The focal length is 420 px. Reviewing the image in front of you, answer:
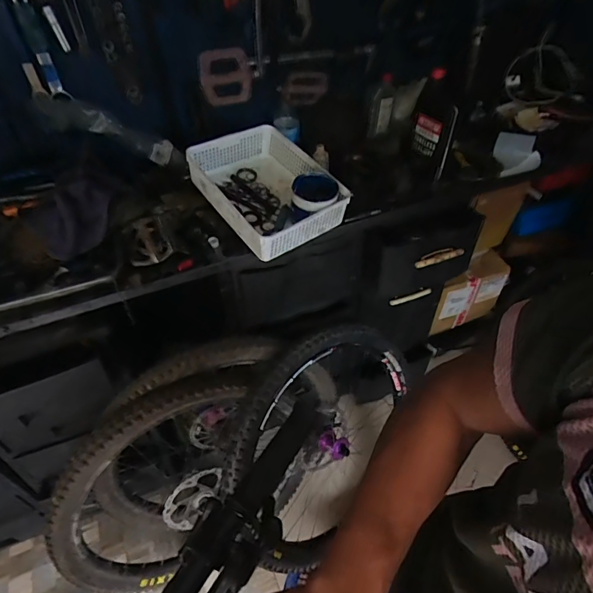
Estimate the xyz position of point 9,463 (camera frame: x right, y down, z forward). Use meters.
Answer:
(-0.731, 0.426, 1.067)

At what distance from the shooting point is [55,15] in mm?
837

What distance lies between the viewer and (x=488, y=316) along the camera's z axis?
1586 mm

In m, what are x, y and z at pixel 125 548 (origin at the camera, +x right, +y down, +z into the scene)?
(-0.524, 0.772, 1.282)

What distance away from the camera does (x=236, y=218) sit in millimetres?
881

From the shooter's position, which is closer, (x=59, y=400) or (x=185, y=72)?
(x=59, y=400)

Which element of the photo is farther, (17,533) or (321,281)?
(17,533)

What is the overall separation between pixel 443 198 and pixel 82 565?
1.255 metres

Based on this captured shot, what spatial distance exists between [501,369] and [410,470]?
0.133 metres

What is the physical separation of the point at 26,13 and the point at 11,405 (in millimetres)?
783

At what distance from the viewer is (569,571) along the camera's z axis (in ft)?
0.698

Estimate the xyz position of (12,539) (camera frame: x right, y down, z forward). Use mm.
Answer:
(-876, 750, 1293)

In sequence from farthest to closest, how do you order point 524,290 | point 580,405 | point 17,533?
point 524,290 > point 17,533 > point 580,405

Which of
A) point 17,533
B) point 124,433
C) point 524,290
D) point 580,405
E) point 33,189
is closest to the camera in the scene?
point 580,405

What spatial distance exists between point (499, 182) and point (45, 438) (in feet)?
4.487

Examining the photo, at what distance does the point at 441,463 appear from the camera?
0.391 metres

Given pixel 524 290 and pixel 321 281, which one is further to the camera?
pixel 524 290

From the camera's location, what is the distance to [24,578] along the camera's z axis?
125.6 centimetres

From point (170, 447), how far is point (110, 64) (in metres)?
0.960

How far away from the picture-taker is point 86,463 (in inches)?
34.09

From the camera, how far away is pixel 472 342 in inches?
66.58

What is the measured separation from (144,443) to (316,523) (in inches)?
22.29

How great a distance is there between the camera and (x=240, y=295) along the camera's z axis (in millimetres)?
1019
